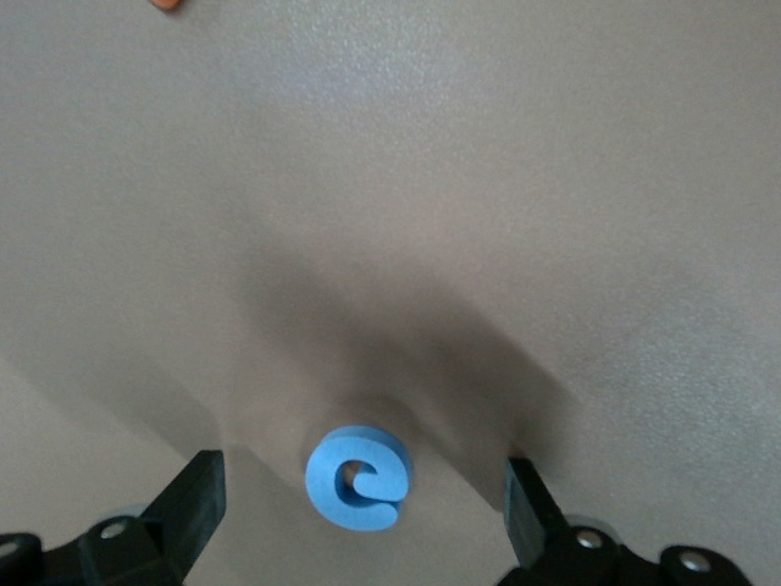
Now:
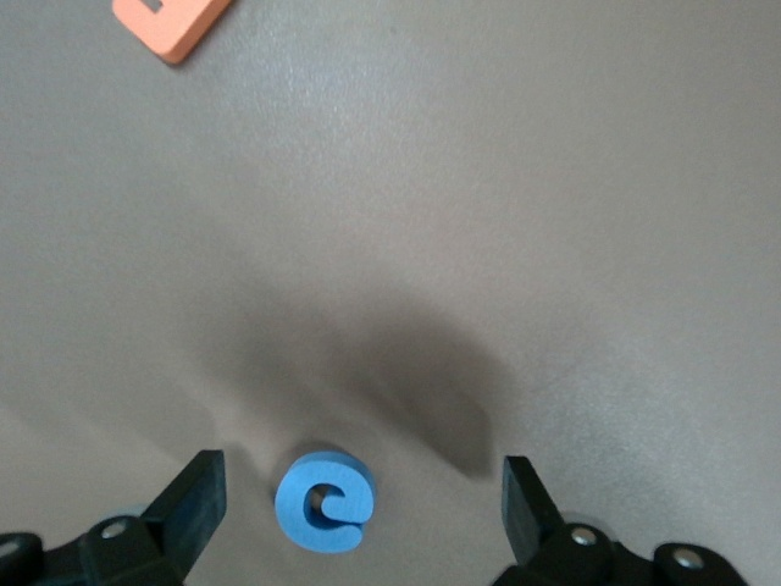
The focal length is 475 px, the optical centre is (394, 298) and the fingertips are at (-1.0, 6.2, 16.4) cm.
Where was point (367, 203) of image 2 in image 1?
[388, 150]
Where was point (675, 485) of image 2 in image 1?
[765, 467]
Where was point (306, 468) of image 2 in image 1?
[335, 444]
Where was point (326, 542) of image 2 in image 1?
[360, 520]
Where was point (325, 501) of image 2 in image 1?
[357, 477]
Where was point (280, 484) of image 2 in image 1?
[308, 459]
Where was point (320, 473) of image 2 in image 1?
[350, 449]
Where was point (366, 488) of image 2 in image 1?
[399, 465]
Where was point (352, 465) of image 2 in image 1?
[383, 442]
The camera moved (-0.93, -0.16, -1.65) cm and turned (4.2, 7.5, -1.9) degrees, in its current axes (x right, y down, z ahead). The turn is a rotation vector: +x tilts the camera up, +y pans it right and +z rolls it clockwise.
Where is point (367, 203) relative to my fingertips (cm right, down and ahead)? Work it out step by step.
Match in image 1: (388, 150)
Lens distortion: small
Corrected for the turn = (388, 150) rotated by (-4.2, -7.5, 1.9) degrees = (330, 185)
Disparity in x = 330 − 367 = -37 px
Pixels from centre = 330 − 394 = -64 px
Depth = (focal length × move right − pixels from centre × move ahead) ÷ disparity = (475 × (-0.93) − (-64) × (-1.65)) ÷ (-37) = (-441.75 − 105.6) ÷ (-37) = -547.35 ÷ (-37) = 14.8 cm
Right of the camera = (x − centre x) × depth ÷ focal length = (367 − 394) × 14.8 ÷ 475 = -0.8 cm
Down from the camera = (y − centre y) × depth ÷ focal length = (203 − 298) × 14.8 ÷ 475 = -3.0 cm
From the fingertips = (right, down, depth) − fingertips = (-0.8, -3.0, 14.8) − (-1.0, 6.2, 16.4) = (0.2, -9.2, -1.6) cm
Between the fingers? no
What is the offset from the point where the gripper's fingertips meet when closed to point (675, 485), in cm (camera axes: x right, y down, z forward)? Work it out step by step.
Match in image 1: (765, 467)
Lens distortion: small
Corrected for the turn = (765, 467) rotated by (-4.2, -7.5, 1.9) degrees = (677, 501)
Disparity in y = 501 − 485 = 16 px
Pixels from centre = 501 − 298 = 203 px
Depth = (focal length × move down − pixels from centre × move ahead) ÷ disparity = (475 × (-0.16) − 203 × (-1.65)) ÷ 16 = (-76 − (-334.95)) ÷ 16 = 258.95 ÷ 16 = 16.2 cm
Right of the camera ≈ 9.7 cm
Down from the camera ≈ 6.5 cm
From the fingertips = (right, down, depth) − fingertips = (9.7, 6.5, 16.2) − (-1.0, 6.2, 16.4) = (10.7, 0.3, -0.2) cm
Between the fingers? no
